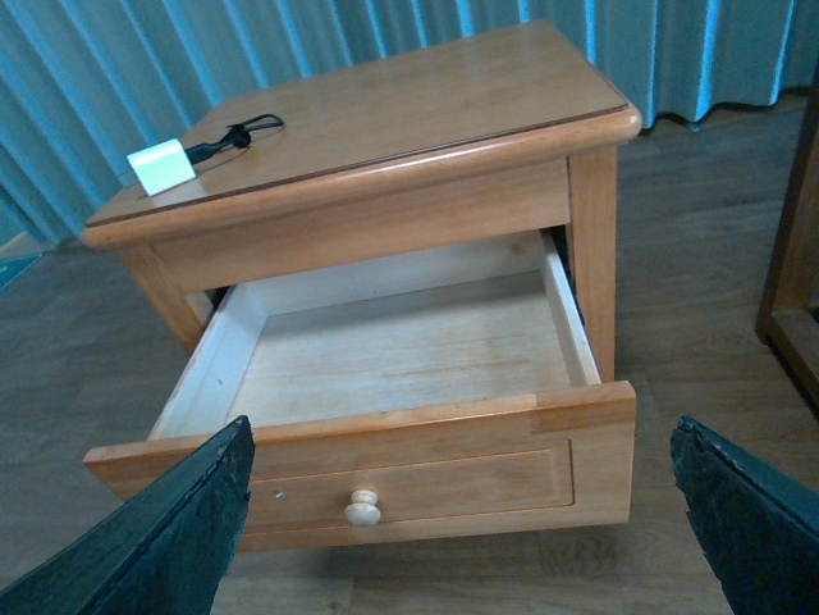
Query: The round knob: how wide (meters)? Answer in JSON.
Result: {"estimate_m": 0.023}
Query: What's nearer the camera in this picture, the drawer at (x=428, y=381) or the round knob? Answer in JSON.
Result: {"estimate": "round knob"}
